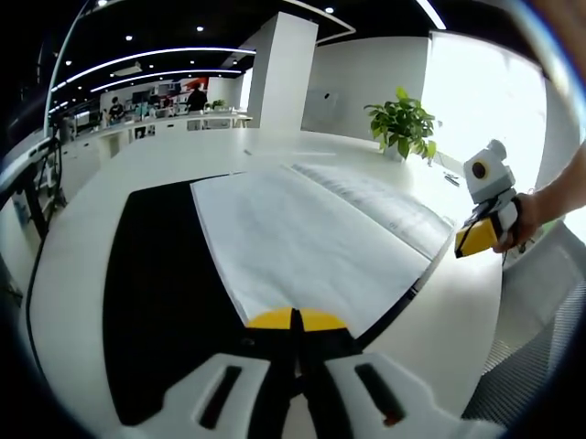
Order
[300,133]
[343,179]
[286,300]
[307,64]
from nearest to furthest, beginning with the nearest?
1. [286,300]
2. [343,179]
3. [300,133]
4. [307,64]

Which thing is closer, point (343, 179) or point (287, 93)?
point (343, 179)

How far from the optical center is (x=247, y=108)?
108.89 inches

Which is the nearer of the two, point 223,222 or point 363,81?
point 223,222

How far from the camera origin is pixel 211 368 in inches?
1.88

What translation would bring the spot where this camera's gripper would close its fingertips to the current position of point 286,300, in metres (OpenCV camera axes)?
(-0.010, -0.001, 0.015)

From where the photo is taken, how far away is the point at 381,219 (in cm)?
23.6

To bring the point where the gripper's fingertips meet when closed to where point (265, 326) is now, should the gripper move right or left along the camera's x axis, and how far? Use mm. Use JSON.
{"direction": "left", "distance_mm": 18}

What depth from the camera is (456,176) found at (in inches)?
40.17

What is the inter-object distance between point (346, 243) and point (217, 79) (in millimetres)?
7439

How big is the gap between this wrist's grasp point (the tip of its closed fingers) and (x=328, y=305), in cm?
2.5

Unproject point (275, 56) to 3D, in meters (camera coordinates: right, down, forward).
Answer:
(-0.294, -2.349, 2.015)

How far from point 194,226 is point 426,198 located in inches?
18.68

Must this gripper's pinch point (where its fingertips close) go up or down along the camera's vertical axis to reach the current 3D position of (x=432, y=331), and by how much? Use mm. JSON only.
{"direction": "down", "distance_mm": 35}

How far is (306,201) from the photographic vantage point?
0.836 feet

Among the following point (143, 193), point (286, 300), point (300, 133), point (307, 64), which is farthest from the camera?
point (307, 64)

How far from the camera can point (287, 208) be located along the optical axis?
0.24m

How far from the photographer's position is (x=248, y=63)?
15.647 feet

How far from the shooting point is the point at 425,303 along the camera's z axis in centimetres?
13.7

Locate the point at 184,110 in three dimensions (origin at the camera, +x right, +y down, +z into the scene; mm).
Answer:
(-2595, -2564, 3420)

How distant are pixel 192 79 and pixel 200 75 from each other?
0.939ft

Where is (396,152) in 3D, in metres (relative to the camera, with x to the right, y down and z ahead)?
(0.471, -0.318, 0.780)

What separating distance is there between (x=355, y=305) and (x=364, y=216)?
0.440 ft

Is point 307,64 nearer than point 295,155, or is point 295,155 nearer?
point 295,155

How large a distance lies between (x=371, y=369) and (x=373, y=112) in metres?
1.06

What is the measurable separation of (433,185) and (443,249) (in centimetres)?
45.9

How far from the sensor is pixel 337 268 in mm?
161
